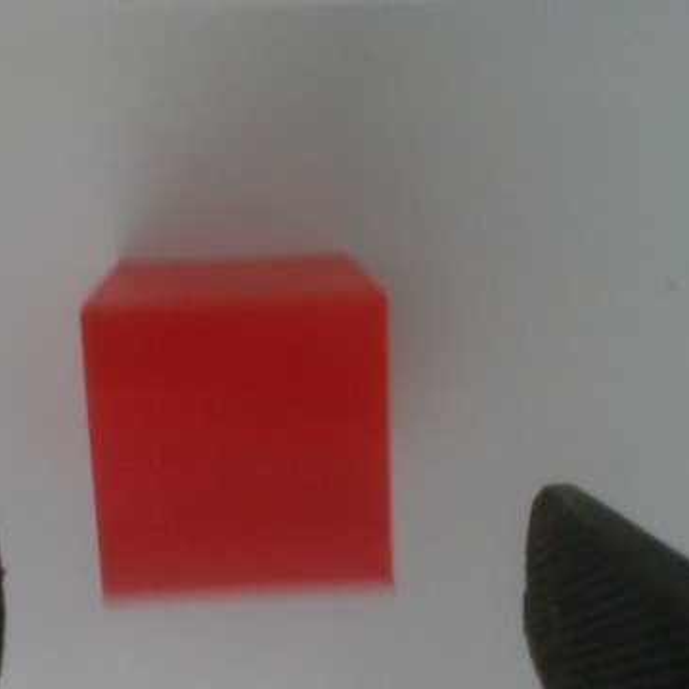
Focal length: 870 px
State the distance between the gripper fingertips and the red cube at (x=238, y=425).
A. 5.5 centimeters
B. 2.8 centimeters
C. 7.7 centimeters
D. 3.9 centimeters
B.
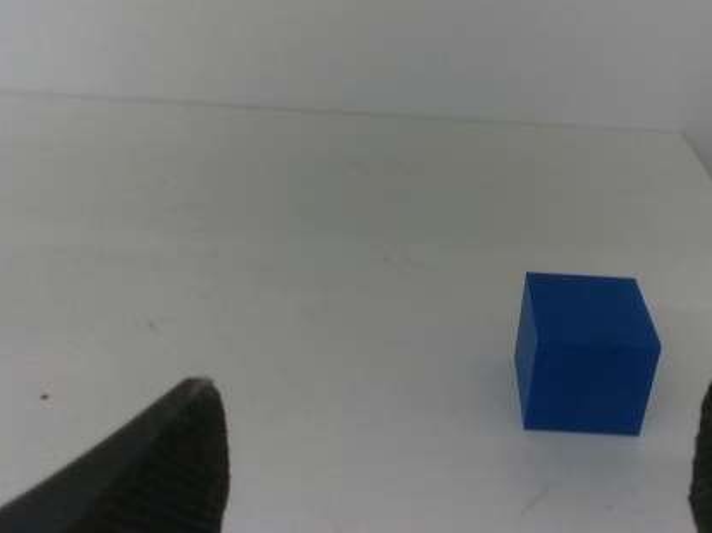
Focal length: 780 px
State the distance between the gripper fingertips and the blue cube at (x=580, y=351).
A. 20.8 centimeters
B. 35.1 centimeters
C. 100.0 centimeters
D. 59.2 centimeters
A.
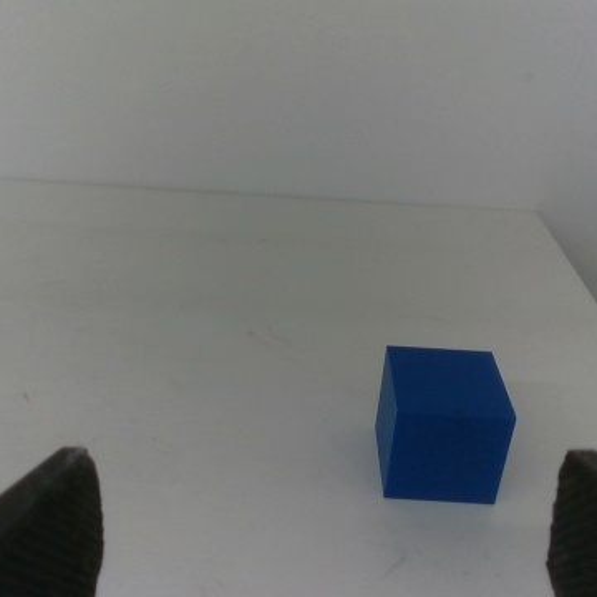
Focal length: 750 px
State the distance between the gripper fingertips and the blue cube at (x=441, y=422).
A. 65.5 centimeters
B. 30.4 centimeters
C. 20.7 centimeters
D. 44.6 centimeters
C.
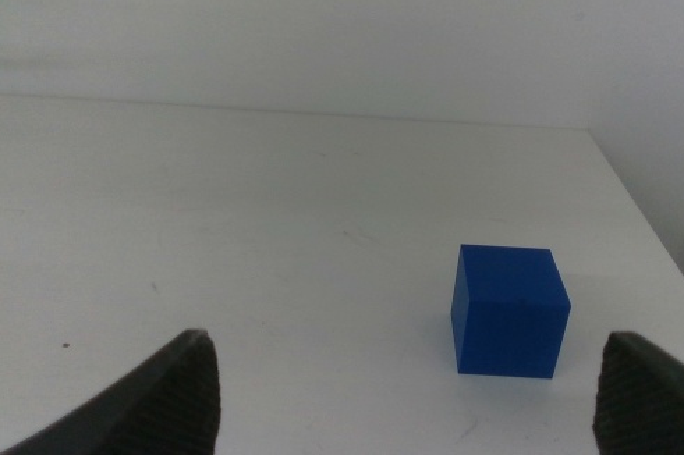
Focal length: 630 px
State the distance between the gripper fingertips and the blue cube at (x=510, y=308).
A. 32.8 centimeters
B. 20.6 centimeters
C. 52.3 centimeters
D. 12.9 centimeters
B.
